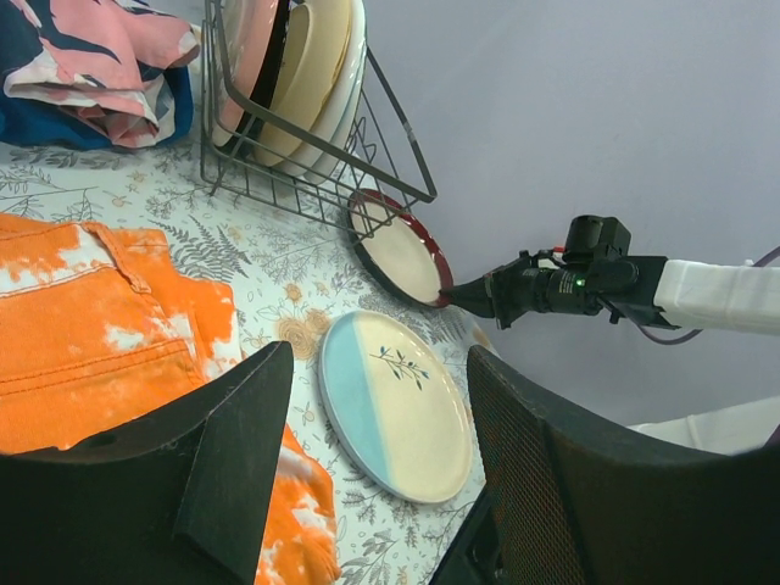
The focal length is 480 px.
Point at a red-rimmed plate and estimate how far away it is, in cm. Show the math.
Position in the image: (402, 256)
Endpoints: (348, 201), (449, 302)
Apparent size = √((449 - 348)² + (302 - 201)²) = 143 px
Physical size ≈ 19.8 cm
Depth = focal length × physical size / apparent size = 480 × 19.8 / 143 = 66.5 cm
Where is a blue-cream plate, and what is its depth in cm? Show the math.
Position in the image: (394, 405)
Endpoints: (345, 314), (445, 500)
Apparent size = √((445 - 345)² + (500 - 314)²) = 211 px
Physical size ≈ 20.6 cm
Depth = focal length × physical size / apparent size = 480 × 20.6 / 211 = 46.9 cm
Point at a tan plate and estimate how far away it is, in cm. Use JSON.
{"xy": [318, 31], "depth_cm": 45.6}
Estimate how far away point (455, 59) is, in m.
0.72
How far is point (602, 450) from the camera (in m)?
0.07
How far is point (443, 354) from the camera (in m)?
0.62
